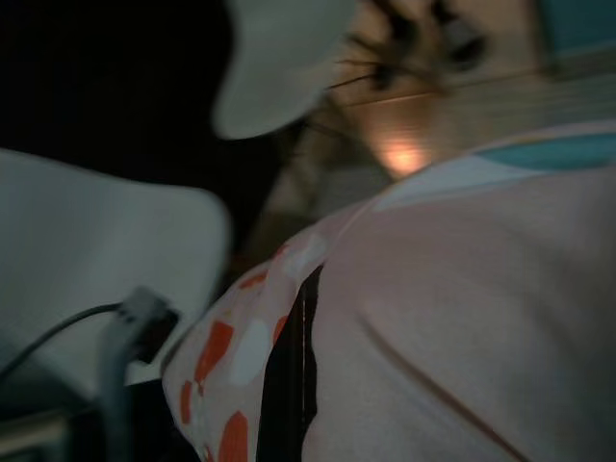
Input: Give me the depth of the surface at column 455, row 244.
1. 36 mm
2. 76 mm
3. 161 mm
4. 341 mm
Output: 2. 76 mm
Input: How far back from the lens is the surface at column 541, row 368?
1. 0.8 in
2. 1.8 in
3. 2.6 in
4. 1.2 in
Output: 3. 2.6 in
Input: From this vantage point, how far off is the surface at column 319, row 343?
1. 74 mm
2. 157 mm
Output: 1. 74 mm
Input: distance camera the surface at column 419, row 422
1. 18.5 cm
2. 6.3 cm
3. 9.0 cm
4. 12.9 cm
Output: 2. 6.3 cm
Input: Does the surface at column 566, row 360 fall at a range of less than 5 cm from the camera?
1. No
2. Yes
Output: 1. No
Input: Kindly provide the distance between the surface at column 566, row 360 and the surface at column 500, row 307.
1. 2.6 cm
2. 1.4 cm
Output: 2. 1.4 cm
